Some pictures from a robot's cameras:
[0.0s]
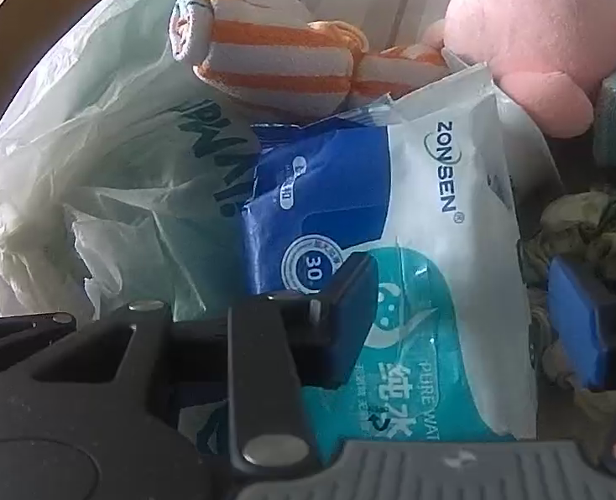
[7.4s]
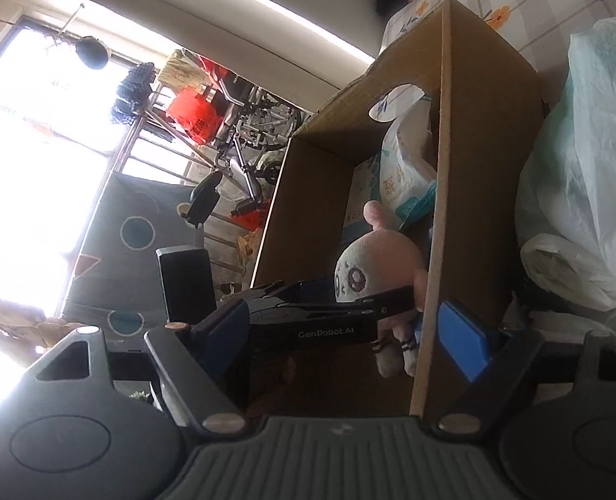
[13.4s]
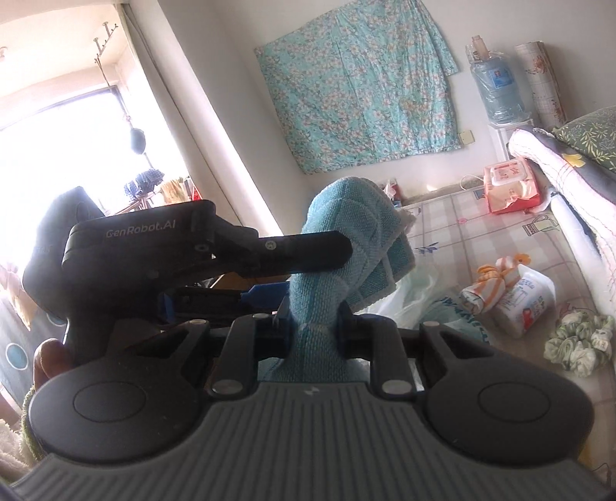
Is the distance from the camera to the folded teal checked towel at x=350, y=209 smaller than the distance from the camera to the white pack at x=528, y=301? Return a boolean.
True
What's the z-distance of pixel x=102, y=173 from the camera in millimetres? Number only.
2289
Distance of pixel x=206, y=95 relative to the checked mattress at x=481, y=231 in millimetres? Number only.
1694
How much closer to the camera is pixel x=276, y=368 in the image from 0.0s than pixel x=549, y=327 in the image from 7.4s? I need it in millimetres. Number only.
81
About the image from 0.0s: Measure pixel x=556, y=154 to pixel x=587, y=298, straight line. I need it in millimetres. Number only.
137
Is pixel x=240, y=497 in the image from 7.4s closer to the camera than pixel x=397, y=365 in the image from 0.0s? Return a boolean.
True
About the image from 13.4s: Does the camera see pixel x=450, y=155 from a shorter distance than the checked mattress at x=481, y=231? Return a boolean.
False
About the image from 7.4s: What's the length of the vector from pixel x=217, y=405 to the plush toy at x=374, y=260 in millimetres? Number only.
269
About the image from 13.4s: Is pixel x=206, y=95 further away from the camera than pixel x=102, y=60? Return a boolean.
False
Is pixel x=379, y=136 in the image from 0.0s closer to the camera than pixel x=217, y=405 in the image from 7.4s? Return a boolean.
False
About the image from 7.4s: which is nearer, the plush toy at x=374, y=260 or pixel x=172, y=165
plush toy at x=374, y=260
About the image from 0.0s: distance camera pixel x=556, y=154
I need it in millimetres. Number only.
212
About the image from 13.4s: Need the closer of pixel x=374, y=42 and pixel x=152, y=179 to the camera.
pixel x=374, y=42
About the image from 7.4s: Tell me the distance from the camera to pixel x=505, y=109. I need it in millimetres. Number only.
244
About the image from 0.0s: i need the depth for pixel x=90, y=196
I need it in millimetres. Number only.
213
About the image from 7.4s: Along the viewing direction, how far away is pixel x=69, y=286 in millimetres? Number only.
2182
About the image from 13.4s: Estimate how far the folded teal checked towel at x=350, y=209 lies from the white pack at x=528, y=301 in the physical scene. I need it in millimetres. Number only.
253
